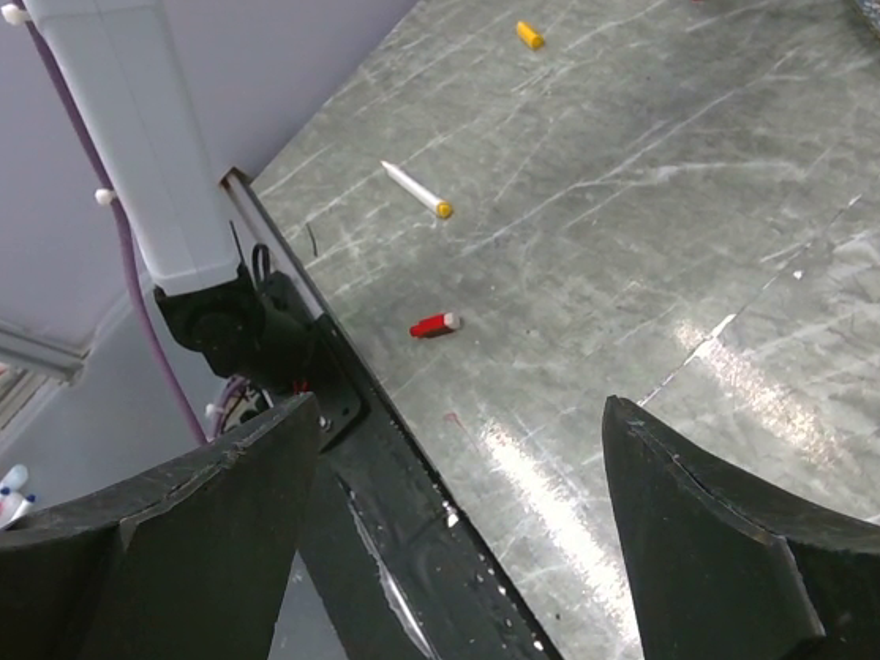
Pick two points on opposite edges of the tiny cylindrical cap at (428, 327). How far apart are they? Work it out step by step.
Physical size: about 4.0 cm
Endpoints: (411, 333), (458, 318)
Size in the image = sqrt((458 - 411)^2 + (333 - 318)^2) = 49 px
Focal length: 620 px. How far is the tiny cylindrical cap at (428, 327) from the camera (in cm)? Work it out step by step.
Distance = focal length * physical size / size in the image = 620 * 4.0 / 49 = 50.6 cm
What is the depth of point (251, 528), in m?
0.11
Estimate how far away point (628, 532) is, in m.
0.12
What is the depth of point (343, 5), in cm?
66.1
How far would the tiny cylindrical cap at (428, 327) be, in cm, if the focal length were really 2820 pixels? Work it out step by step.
Distance = focal length * physical size / size in the image = 2820 * 4.0 / 49 = 230.2 cm
